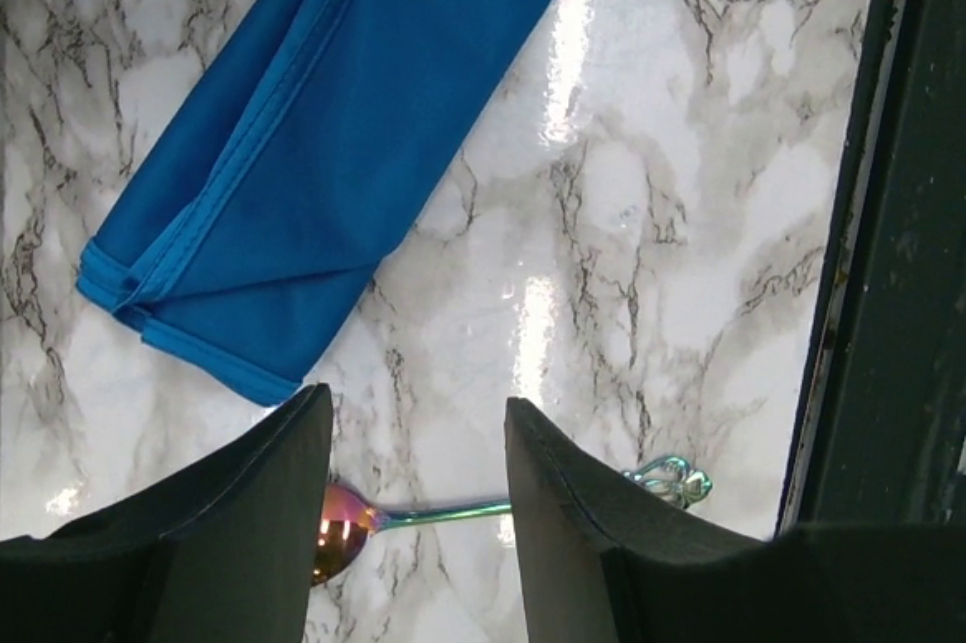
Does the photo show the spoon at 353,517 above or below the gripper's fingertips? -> below
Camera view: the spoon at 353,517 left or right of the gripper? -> left
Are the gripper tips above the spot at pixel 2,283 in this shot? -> no
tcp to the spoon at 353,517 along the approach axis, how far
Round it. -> approximately 2 centimetres
